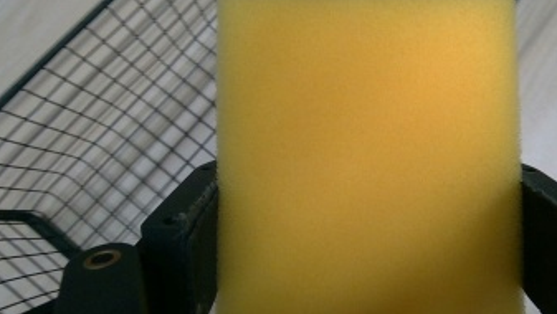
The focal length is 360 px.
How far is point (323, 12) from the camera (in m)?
0.075
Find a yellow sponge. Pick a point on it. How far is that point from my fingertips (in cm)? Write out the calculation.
Where the fingertips would meet: pixel (361, 179), depth: about 11.4 cm
Yellow sponge: pixel (369, 162), depth: about 7.6 cm
Forward = object depth - fingertip depth = 7.6 - 11.4 = -3.8 cm
Right of the fingertips: about -0.1 cm
Down from the fingertips: about -0.6 cm
Straight-line distance = sqrt(forward^2 + right^2 + down^2) = sqrt((-3.8)^2 + (-0.1)^2 + (-0.6)^2) = 3.8 cm
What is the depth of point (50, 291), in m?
0.210
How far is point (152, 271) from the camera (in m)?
0.066
